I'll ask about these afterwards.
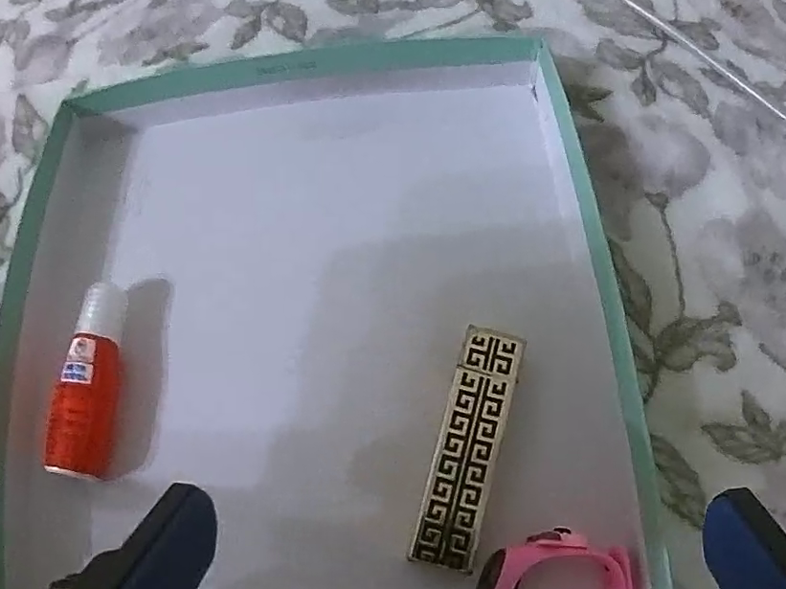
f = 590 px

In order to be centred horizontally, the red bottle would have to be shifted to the right.
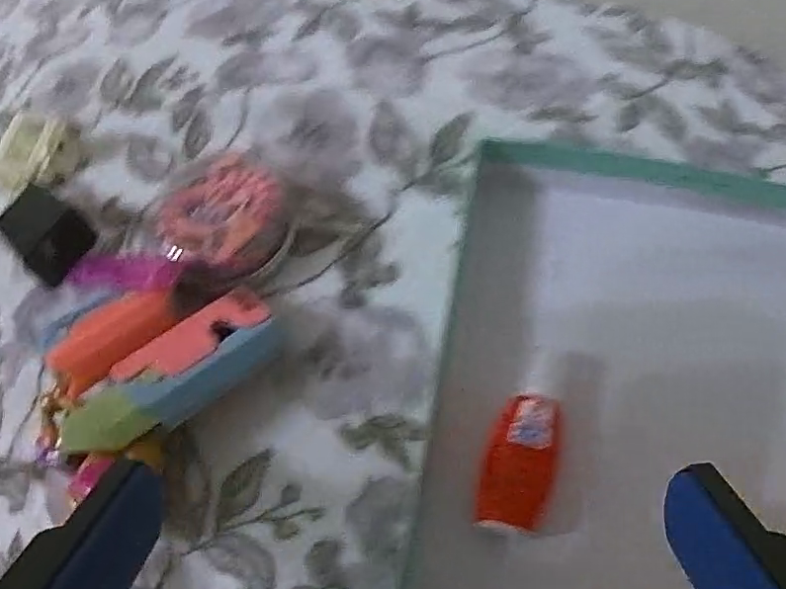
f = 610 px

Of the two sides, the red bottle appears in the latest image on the right.
